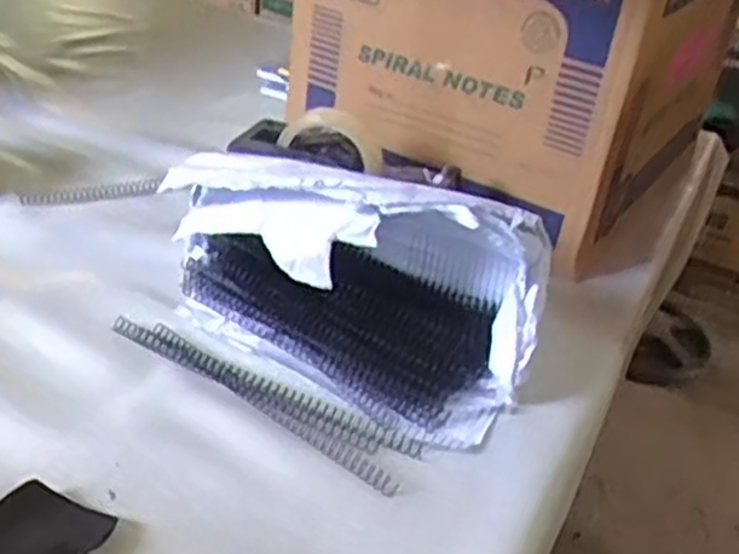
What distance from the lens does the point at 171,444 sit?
20.49 inches

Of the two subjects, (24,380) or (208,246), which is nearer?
(24,380)

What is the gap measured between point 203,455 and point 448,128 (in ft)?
1.198

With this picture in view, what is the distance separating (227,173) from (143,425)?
18.4 cm

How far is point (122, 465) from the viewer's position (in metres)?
0.503

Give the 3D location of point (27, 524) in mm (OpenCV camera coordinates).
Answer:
(-186, 134, 447)

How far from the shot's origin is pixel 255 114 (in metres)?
1.014

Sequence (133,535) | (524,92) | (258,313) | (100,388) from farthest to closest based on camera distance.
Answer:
(524,92) → (258,313) → (100,388) → (133,535)

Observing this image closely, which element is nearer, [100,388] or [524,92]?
[100,388]

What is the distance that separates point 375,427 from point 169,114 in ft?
2.279

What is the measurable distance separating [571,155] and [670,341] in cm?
142.8

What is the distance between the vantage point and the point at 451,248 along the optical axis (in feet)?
2.095

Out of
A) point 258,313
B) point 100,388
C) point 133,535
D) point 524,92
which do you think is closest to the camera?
point 133,535

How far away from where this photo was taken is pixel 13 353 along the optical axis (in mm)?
575

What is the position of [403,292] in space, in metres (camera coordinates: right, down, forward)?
(0.026, 0.012, 0.639)

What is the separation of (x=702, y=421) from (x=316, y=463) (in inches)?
58.66

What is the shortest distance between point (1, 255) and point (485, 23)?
17.88 inches

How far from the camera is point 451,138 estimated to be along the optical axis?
738 mm

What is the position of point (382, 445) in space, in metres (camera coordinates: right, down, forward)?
(0.009, 0.110, 0.541)

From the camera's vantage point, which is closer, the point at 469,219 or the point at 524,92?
the point at 469,219

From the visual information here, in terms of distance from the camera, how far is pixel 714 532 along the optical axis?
1.564 m

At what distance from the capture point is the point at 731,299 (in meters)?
2.206

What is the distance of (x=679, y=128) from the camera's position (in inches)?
37.31
